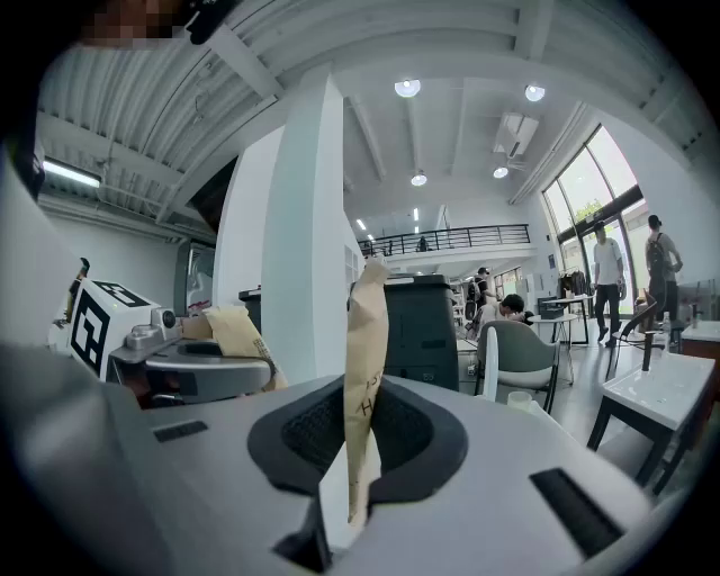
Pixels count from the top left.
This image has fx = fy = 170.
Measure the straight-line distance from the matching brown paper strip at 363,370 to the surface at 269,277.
50.9 centimetres
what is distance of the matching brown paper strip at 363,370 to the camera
8.1 centimetres
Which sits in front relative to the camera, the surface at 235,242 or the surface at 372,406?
the surface at 372,406
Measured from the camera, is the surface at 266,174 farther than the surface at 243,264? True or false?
true
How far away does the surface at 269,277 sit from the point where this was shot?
49.2 centimetres
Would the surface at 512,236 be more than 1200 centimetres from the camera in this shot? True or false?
false
